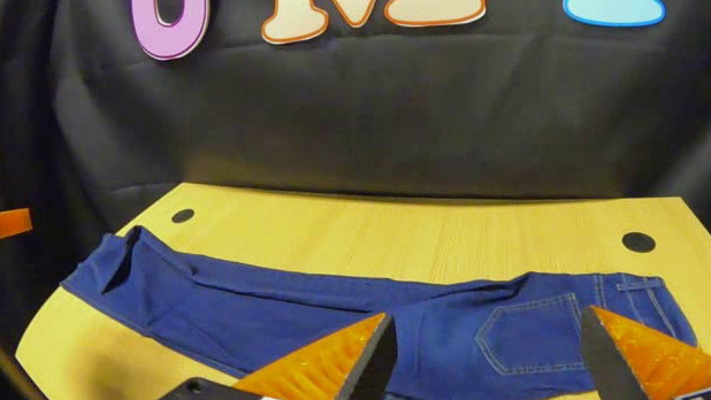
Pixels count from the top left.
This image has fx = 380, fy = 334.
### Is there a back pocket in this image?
yes

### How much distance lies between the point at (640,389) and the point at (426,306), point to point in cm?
Just about 35.7 centimeters.

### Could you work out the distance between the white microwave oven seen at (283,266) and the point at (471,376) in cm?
I'd need a view that shows the white microwave oven, and this one doesn't.

